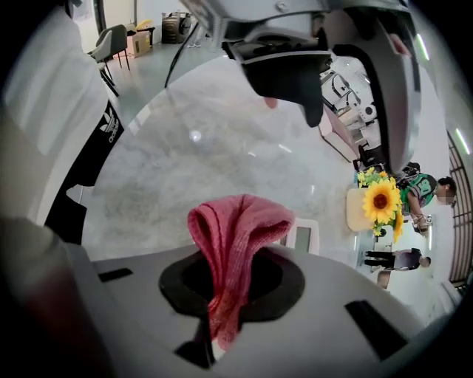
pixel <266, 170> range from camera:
17.4 centimetres
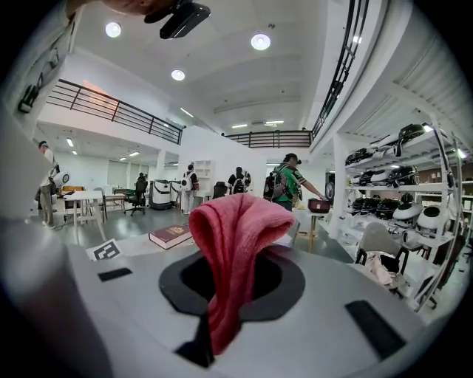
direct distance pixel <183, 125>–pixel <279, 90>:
506.2 centimetres
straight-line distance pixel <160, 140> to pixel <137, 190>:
229.9 centimetres
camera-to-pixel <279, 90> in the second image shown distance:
419.4 centimetres
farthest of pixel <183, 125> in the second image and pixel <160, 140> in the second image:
pixel <183, 125> in the second image
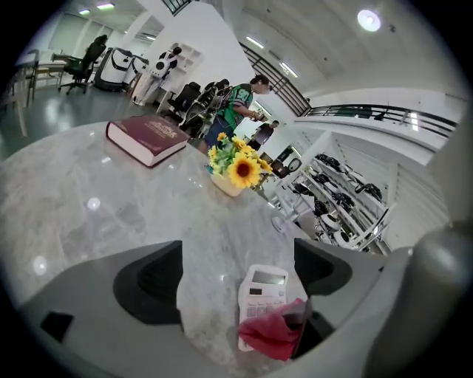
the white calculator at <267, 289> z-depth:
16.5 centimetres
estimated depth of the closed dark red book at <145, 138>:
20.0 centimetres
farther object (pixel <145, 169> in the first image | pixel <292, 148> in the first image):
pixel <292, 148> in the first image
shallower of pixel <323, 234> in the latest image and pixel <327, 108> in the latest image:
pixel <323, 234> in the latest image
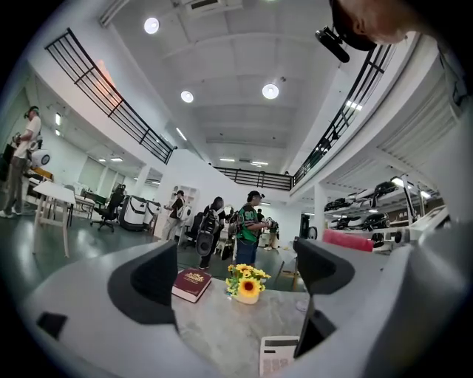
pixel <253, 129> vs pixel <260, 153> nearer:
pixel <253, 129>
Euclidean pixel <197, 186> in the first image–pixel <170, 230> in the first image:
6.1 centimetres
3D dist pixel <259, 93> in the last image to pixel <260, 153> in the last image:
358.9 centimetres
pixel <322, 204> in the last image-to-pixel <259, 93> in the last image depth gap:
110.7 centimetres
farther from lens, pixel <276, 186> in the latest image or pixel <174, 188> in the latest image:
pixel <276, 186> in the latest image
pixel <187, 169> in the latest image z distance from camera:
411.9 centimetres
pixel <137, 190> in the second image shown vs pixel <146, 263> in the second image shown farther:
pixel <137, 190> in the second image shown
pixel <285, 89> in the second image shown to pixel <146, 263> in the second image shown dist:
661.8 centimetres
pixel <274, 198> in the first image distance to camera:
16.6 centimetres
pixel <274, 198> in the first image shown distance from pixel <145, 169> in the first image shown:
18.3 centimetres
